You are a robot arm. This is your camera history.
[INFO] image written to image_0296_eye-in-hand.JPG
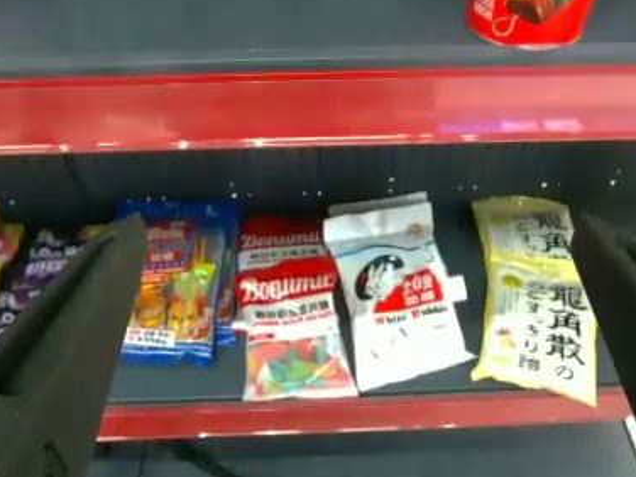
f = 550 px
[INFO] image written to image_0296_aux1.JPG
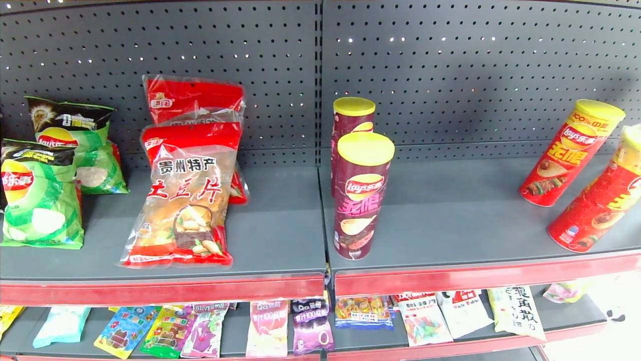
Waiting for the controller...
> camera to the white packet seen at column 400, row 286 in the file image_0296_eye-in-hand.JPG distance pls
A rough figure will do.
658 millimeters
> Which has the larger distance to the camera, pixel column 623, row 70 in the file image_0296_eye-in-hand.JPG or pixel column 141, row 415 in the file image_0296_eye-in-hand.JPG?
pixel column 141, row 415 in the file image_0296_eye-in-hand.JPG
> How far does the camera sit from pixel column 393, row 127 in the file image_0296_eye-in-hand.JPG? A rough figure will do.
310 millimeters
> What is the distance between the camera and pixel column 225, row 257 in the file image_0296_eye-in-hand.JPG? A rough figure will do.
712 millimeters
